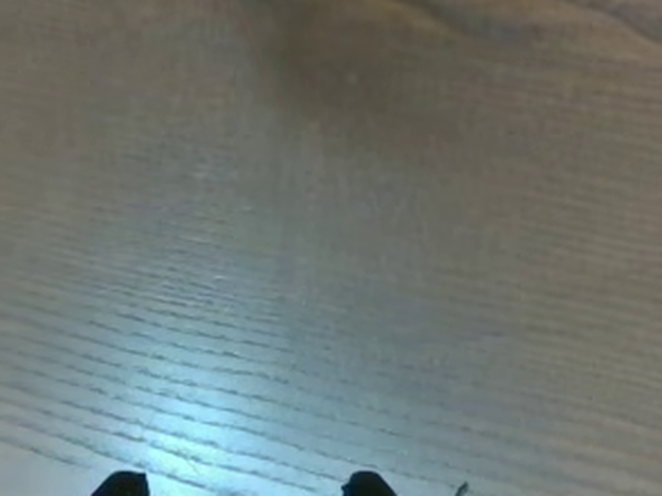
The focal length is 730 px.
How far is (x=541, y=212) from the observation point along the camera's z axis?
0.872ft

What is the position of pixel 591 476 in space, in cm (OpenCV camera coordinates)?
(9.3, 8.3, 27.6)

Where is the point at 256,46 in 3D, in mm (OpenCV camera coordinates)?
(-27, -71, 255)

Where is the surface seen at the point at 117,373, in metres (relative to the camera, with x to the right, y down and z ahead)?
(-0.079, 0.047, 0.263)

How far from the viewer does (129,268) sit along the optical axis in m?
0.260

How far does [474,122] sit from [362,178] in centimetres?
4.3

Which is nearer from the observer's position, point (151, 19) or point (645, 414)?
point (151, 19)

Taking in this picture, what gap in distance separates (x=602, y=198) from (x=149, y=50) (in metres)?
0.167

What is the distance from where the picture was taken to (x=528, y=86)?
0.261 m

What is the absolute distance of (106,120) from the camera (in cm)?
25.5

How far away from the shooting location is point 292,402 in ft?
0.877

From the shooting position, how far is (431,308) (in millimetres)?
267

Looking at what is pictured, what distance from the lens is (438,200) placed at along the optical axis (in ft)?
0.864

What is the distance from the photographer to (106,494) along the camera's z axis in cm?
8.2

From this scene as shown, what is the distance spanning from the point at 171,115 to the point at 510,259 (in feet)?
0.428

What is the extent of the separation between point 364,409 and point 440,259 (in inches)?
2.40

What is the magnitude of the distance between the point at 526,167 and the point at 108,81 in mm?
150

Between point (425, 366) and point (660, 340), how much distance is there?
0.083 m

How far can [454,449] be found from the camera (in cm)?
27.2
